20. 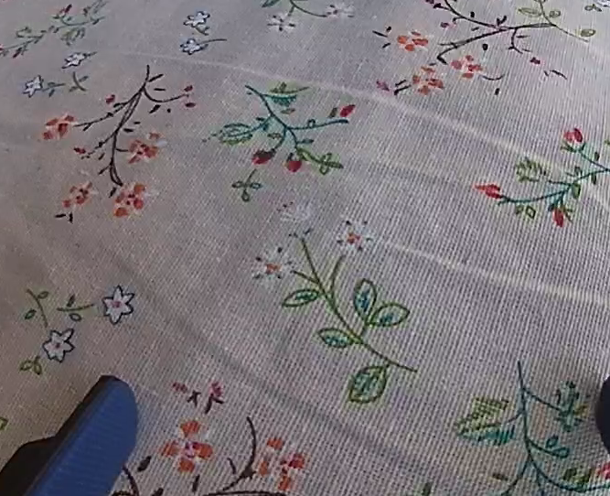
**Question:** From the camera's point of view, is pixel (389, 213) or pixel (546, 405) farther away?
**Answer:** pixel (389, 213)

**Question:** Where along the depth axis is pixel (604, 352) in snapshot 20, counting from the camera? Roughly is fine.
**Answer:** ~11 cm

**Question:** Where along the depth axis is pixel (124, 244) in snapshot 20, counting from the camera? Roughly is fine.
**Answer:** ~14 cm

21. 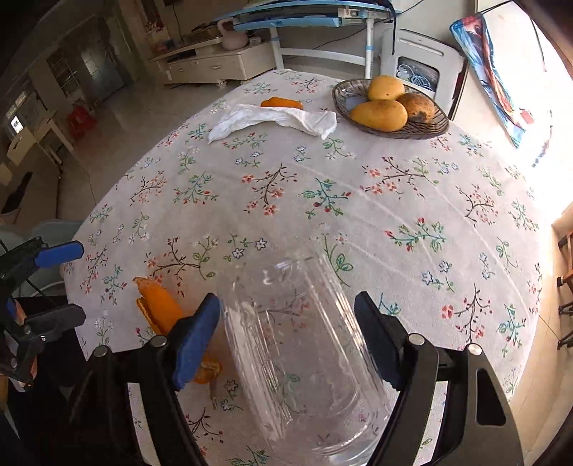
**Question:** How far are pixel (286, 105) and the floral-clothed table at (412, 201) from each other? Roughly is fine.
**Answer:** ~17 cm

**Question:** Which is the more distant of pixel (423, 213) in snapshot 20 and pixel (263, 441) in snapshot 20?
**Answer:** pixel (423, 213) in snapshot 20

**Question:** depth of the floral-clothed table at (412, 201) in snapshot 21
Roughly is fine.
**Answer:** ~16 cm

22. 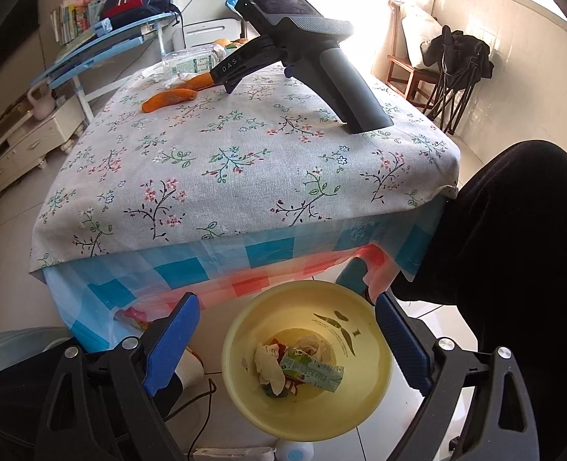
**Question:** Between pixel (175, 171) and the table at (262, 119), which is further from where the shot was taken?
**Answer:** the table at (262, 119)

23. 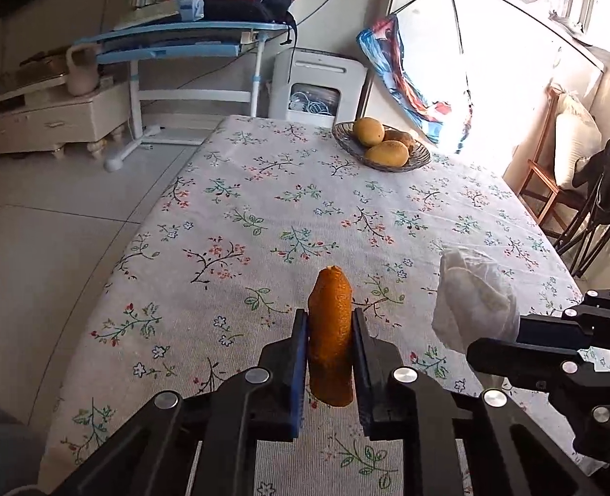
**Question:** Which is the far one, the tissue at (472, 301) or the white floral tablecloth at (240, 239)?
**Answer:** the white floral tablecloth

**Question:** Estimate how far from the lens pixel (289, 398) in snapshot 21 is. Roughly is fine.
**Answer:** ~11 cm

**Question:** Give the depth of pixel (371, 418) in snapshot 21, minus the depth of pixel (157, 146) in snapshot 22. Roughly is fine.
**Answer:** -11 cm

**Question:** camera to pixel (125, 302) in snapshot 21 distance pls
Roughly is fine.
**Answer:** ~15 cm

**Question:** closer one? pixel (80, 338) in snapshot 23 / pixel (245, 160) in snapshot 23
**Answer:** pixel (80, 338) in snapshot 23

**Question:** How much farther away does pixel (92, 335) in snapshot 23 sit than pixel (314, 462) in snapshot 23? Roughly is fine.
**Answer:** ~3 cm

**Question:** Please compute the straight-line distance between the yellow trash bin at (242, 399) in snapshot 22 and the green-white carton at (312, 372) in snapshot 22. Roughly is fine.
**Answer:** ~21 cm

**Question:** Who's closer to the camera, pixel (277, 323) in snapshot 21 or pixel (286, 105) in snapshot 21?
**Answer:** pixel (277, 323) in snapshot 21

